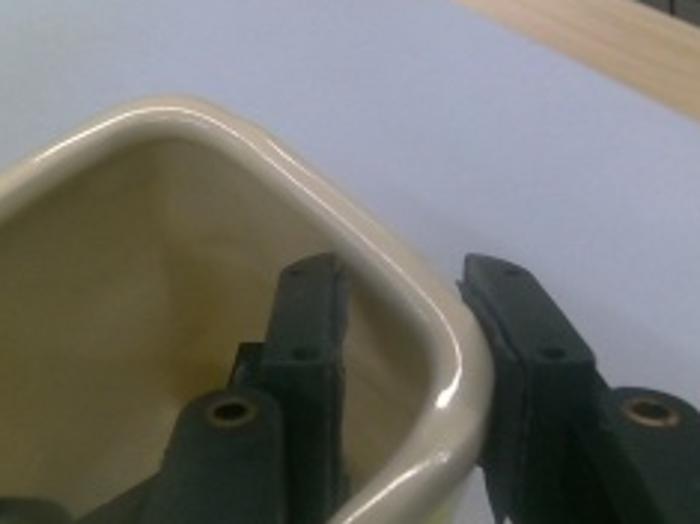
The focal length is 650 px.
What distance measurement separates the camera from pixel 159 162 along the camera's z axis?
9.3 cm

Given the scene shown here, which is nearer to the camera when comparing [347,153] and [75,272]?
[75,272]

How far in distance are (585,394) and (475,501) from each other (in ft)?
0.541

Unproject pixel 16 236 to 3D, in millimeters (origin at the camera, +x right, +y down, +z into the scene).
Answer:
(-45, -3, 87)

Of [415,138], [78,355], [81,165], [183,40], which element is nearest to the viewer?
[81,165]

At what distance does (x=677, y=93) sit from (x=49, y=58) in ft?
1.174

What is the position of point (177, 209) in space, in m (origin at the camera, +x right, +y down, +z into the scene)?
(-0.027, -0.008, 0.101)

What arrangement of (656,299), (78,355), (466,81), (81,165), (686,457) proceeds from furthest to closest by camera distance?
(466,81)
(656,299)
(78,355)
(81,165)
(686,457)

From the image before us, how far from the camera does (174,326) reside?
0.456 ft

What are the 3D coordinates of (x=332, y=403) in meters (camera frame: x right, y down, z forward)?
(-0.002, 0.016, 0.072)

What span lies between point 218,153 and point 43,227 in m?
0.027

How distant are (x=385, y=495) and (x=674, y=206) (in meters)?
0.274

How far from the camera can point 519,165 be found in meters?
0.310

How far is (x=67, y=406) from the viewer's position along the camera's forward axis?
0.124 m

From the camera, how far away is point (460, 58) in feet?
1.166

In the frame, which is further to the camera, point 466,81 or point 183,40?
point 183,40

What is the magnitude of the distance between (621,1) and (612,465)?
16.56 inches

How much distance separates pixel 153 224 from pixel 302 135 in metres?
0.230

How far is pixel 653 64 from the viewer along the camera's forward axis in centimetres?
38.0

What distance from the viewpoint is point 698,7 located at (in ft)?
4.518

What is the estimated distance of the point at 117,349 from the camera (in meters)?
0.128

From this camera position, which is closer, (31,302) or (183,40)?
(31,302)

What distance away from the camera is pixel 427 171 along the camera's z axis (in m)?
0.310
